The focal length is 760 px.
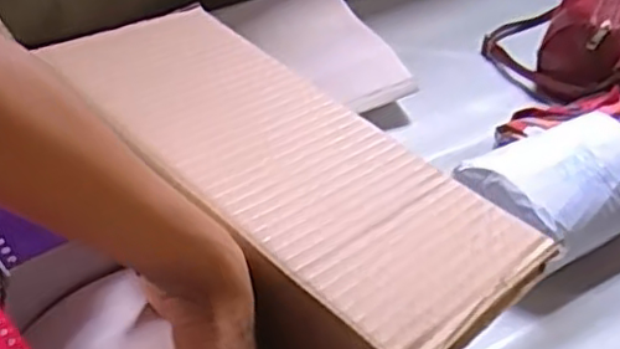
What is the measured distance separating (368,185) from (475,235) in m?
0.06

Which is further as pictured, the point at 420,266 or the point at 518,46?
the point at 518,46

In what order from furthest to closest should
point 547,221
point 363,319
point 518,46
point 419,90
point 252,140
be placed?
point 518,46, point 419,90, point 547,221, point 252,140, point 363,319

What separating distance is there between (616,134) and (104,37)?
21.29 inches

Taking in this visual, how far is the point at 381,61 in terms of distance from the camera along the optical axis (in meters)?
0.92

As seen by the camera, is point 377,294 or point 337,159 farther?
point 337,159

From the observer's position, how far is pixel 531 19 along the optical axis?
112.4 centimetres

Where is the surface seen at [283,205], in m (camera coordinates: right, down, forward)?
(-0.014, 0.016, 0.397)

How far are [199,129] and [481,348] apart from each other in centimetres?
39.1

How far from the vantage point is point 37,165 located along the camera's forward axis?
27.2 cm

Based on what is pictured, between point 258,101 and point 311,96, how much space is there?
1.59 inches

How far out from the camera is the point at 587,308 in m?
0.75

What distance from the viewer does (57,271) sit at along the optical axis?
1.192 feet

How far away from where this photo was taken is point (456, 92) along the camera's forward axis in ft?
3.23

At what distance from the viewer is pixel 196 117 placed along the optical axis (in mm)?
437

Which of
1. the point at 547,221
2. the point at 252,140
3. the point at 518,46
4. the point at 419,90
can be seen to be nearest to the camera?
the point at 252,140

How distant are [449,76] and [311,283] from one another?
2.294ft

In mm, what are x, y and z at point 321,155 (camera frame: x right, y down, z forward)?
(6, -11, 443)

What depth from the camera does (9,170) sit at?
0.27 m

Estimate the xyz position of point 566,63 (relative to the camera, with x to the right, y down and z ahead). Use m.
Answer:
(0.309, -0.136, 0.975)

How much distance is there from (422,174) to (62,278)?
0.696 feet

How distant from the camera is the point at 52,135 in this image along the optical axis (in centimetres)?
26.3
